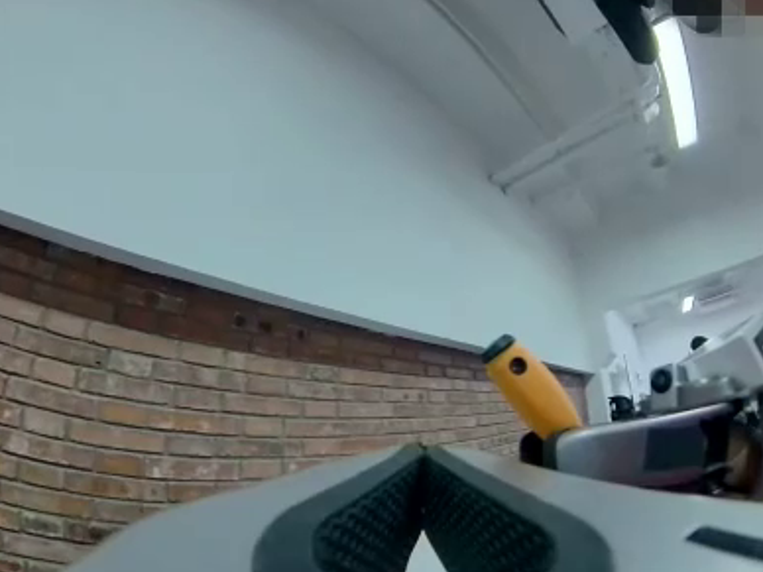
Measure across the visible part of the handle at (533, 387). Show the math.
True size ~ 2.6 cm
Edges: (510, 406), (552, 373)
Size in pixels = sqrt((552 - 510)**2 + (406 - 373)**2) = 53 px
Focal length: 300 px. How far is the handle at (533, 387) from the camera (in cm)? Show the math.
Depth = focal length * true size / size in pixels = 300 * 2.6 / 53 = 14.7 cm
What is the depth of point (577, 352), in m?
2.580
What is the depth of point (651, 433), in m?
0.107
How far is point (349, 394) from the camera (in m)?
0.987
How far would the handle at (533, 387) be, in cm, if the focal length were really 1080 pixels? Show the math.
Depth = focal length * true size / size in pixels = 1080 * 2.6 / 53 = 53.0 cm
